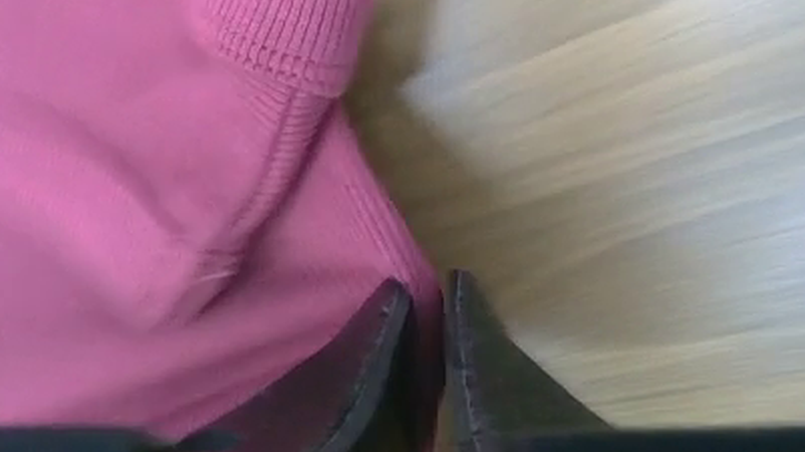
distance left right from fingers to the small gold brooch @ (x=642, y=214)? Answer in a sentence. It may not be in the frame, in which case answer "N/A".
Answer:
N/A
gripper to the red cloth @ (x=13, y=65): go left or go right? Tell me briefly. It may not be in the frame, in which case answer "N/A".
Answer:
Left, no doubt.
